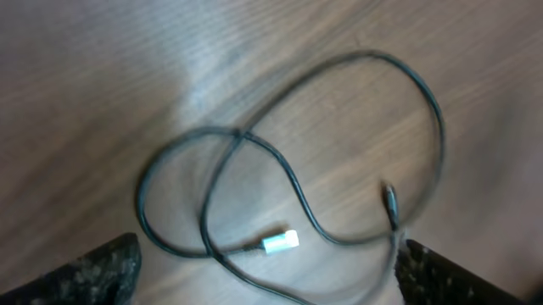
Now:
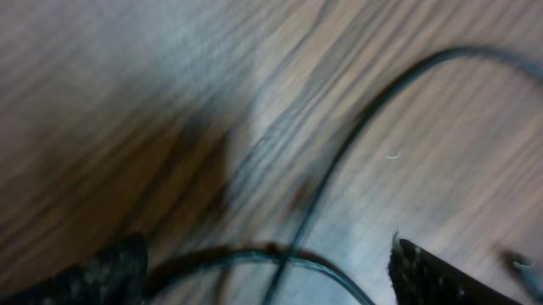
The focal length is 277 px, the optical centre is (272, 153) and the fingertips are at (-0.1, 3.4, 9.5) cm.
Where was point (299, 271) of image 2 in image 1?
[249, 152]
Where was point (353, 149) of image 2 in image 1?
[299, 90]
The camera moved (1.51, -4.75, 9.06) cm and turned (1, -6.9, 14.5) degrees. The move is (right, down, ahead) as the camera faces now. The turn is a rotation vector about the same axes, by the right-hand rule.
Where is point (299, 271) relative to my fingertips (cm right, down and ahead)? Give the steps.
Match in image 1: (249, 152)
Lens distortion: small
Corrected for the turn = (249, 152) rotated by (-1, 6.9, -14.5) degrees = (283, 158)
Shift in y = 158 − 271 = -113 px
Pixels from centre = 158 − 153 = 5 px
Depth = (focal length × move down − pixels from centre × move ahead) / shift = (277 × (-4.75) − 5 × 9.06) / (-113) = (-1315.75 − 45.3) / (-113) = -1361.05 / (-113) = 12.0 cm
Right of the camera = (x − centre x) × depth / focal length = (299 − 272) × 12.0 / 277 = 1.2 cm
Down from the camera = (y − centre y) × depth / focal length = (271 − 153) × 12.0 / 277 = 5.1 cm
From the fingertips = (right, down, depth) − fingertips = (1.2, 5.1, 12.0) − (-0.1, 3.4, 9.5) = (1.3, 1.7, 2.5) cm
Between the fingers? no
